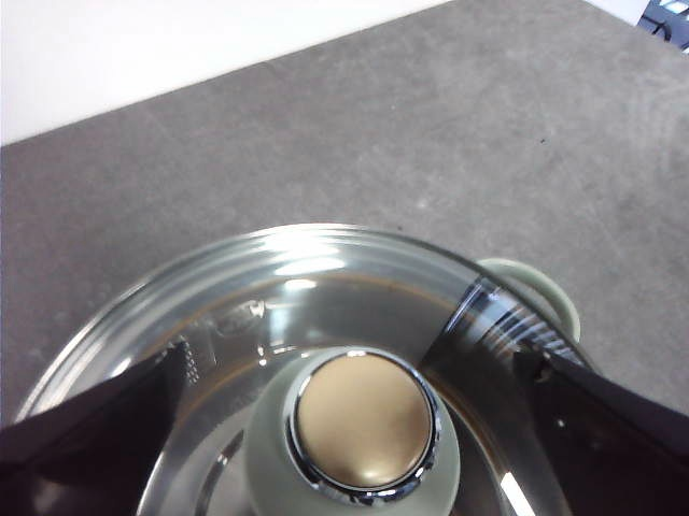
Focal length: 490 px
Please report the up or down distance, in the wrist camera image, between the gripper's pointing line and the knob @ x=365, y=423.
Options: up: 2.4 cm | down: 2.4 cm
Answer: down: 2.4 cm
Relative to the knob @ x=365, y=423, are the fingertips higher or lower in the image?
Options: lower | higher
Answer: higher
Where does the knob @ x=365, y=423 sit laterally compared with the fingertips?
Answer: right: 0.4 cm
